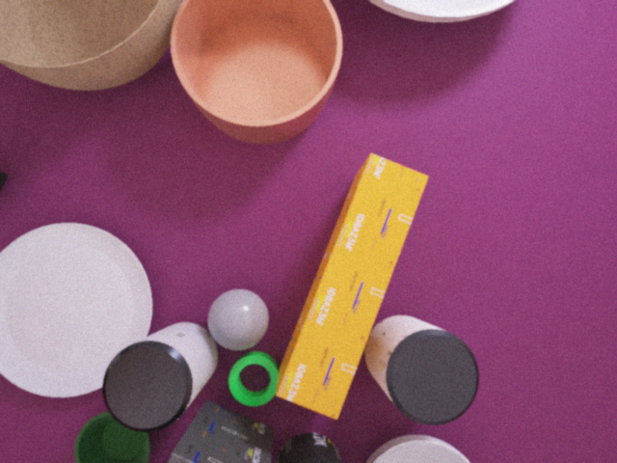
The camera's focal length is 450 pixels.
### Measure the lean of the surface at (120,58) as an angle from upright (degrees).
2

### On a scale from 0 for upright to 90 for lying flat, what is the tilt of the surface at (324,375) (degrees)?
90

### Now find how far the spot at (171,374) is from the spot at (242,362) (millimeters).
112

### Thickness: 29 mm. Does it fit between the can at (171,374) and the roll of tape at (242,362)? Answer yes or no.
No.

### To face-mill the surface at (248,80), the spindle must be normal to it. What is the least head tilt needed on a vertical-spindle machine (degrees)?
0

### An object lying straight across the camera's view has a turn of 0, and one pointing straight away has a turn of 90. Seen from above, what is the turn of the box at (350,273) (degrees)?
68

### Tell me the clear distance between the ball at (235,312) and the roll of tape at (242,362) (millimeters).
10

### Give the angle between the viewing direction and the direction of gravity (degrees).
5

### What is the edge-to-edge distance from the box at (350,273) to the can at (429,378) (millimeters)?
19

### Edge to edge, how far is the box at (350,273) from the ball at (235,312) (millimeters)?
27

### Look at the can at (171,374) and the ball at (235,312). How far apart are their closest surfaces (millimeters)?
6

